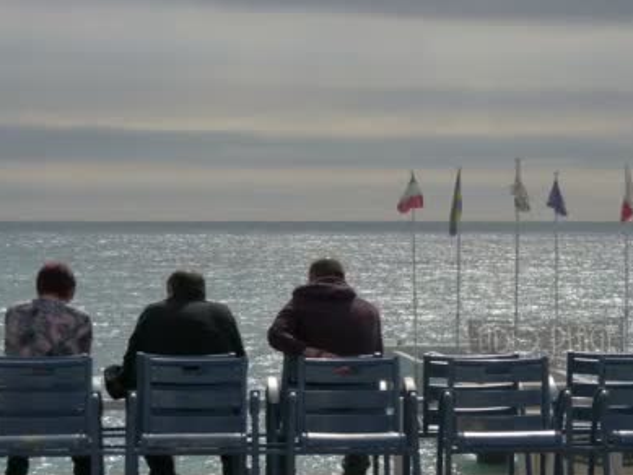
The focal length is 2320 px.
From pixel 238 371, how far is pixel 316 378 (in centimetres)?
44

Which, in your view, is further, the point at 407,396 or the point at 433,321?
the point at 433,321

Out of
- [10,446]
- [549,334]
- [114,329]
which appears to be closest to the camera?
[10,446]

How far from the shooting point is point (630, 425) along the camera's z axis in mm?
11833

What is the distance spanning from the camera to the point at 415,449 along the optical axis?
38.0ft

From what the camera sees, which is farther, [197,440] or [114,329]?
[114,329]

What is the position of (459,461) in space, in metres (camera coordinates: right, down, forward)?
(1.55, 2.42, 25.00)

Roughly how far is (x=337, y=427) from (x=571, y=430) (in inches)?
46.7

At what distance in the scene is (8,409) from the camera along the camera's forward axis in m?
11.7

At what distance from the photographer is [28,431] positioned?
11679mm

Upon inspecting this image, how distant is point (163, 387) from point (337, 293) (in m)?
1.45

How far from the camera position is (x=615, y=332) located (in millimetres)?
30553

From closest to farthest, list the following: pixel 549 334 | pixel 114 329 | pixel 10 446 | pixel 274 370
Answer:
pixel 10 446 < pixel 549 334 < pixel 274 370 < pixel 114 329

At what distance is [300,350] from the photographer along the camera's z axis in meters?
12.7

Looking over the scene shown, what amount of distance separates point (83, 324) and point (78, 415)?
3.12ft

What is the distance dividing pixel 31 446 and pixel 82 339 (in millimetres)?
1173

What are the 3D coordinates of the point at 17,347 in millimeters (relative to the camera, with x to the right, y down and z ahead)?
(-1608, 590, 12513)

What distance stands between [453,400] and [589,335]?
59.9ft

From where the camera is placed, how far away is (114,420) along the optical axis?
2103 cm

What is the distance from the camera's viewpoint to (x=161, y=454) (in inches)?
467

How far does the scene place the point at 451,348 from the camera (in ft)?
91.7

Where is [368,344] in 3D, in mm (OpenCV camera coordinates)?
(288, 590, 12825)

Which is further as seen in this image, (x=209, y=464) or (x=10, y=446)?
(x=209, y=464)
